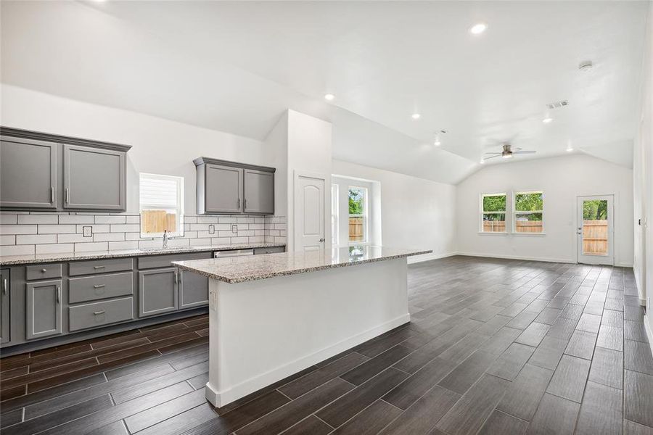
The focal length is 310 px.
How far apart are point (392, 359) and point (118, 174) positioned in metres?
3.69

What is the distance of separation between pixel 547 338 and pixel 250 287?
316 centimetres

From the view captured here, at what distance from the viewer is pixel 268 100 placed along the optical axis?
179 inches

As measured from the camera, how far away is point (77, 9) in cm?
286

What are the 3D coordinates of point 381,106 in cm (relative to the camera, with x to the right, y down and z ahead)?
(86, -174, 480)

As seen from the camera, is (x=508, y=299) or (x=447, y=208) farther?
(x=447, y=208)

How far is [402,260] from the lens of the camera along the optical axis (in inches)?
145

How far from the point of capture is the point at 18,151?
120 inches

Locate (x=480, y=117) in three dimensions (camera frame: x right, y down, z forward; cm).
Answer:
(266, -174, 529)

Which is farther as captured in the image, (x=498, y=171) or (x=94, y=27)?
(x=498, y=171)

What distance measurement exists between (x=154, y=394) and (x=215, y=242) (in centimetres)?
281

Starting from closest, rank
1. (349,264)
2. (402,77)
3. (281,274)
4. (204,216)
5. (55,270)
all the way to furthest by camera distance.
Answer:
(281,274) → (349,264) → (55,270) → (402,77) → (204,216)

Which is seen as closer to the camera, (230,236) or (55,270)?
(55,270)

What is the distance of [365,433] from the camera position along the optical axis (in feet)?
5.94

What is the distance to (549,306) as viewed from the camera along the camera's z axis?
14.5ft

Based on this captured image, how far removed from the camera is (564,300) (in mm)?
4738

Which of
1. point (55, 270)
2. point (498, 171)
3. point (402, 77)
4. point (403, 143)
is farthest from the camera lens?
point (498, 171)

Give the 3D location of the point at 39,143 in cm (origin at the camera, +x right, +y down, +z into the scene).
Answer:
(-295, -76, 315)

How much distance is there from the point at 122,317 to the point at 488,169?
10699 millimetres

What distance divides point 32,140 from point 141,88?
125cm

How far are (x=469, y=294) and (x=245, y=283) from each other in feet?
13.9

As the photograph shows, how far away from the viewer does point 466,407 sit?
81.5 inches

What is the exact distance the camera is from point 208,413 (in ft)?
6.57
